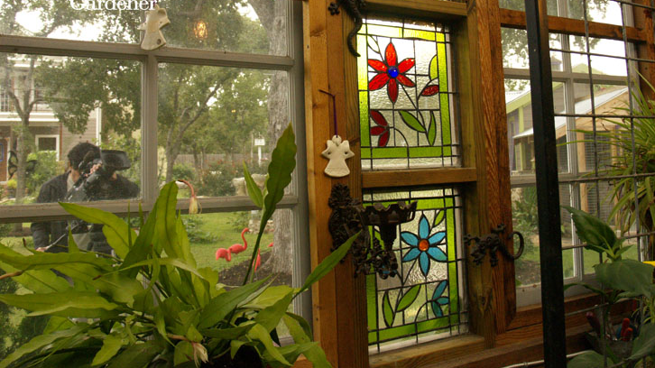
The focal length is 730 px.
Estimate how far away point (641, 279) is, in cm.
157.7
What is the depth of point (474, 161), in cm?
219.4
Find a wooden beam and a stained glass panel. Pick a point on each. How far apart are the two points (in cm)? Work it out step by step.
Wooden beam: pixel (419, 177), depth ~ 206.2 cm
Stained glass panel: pixel (419, 272), depth ~ 212.0 cm
Offset across the image ~ 28.3 cm
Depth offset = 212.0 - 206.2 = 5.8 cm
Total distance = sqrt(offset across the image**2 + depth offset**2) = sqrt(28.3**2 + 5.8**2) = 28.9 cm
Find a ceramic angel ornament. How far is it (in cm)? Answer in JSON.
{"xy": [154, 28], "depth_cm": 177.1}
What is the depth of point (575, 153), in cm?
252.5
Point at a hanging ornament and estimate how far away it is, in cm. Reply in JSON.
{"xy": [336, 149], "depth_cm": 192.4}
